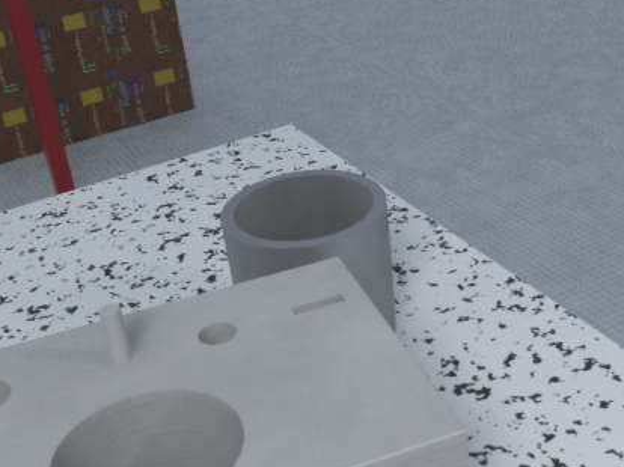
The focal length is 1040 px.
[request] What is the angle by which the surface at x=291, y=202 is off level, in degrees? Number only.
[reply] 89
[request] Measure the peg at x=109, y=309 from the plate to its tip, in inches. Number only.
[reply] 0.7
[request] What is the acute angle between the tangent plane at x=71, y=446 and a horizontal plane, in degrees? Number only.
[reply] 90
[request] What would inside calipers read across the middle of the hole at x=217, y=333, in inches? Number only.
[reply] 0.5
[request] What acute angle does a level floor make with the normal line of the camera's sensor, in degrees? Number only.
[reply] 28
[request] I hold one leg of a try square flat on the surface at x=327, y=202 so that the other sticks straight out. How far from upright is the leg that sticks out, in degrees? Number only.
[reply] 89
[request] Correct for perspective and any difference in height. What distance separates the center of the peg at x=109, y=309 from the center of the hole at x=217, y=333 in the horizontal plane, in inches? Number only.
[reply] 1.2
